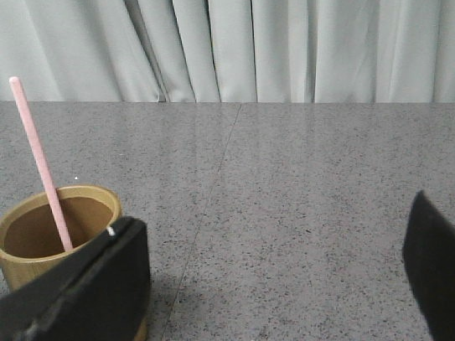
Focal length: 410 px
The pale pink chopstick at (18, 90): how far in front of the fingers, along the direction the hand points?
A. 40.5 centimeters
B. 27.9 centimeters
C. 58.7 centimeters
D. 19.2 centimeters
D. 19.2 centimeters
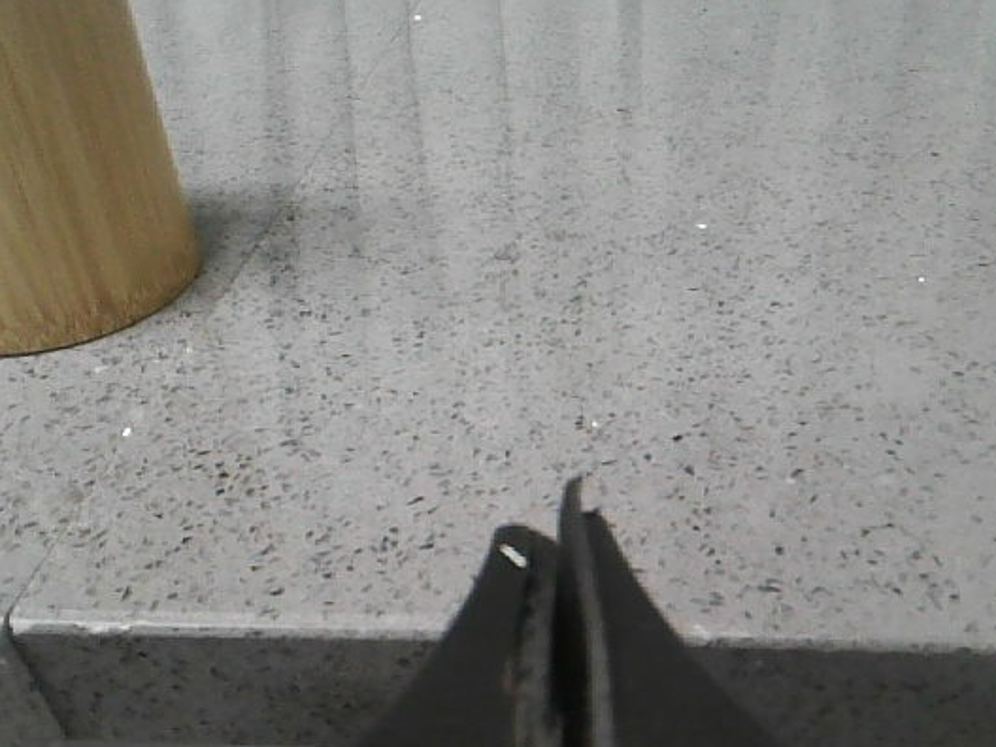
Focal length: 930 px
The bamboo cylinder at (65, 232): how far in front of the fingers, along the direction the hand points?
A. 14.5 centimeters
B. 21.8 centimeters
A. 14.5 centimeters
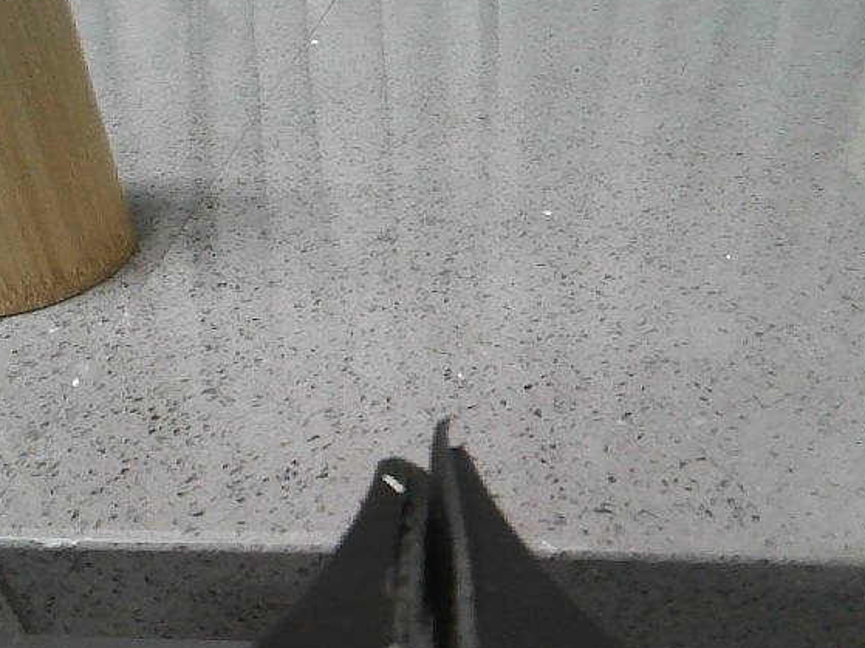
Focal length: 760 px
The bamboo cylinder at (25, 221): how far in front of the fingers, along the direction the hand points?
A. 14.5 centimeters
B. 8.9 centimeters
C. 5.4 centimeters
A. 14.5 centimeters
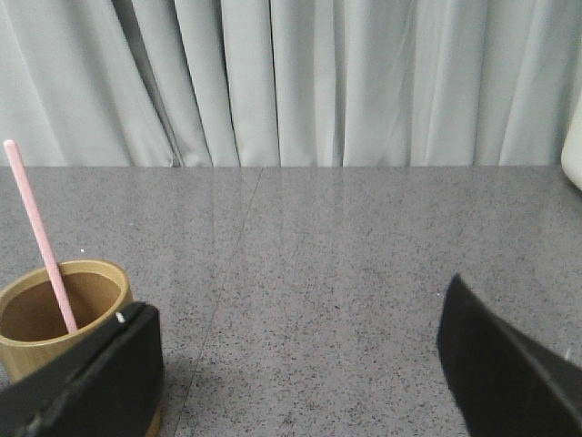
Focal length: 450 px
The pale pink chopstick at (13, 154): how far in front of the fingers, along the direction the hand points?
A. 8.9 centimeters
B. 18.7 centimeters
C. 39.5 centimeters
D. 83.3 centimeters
B. 18.7 centimeters
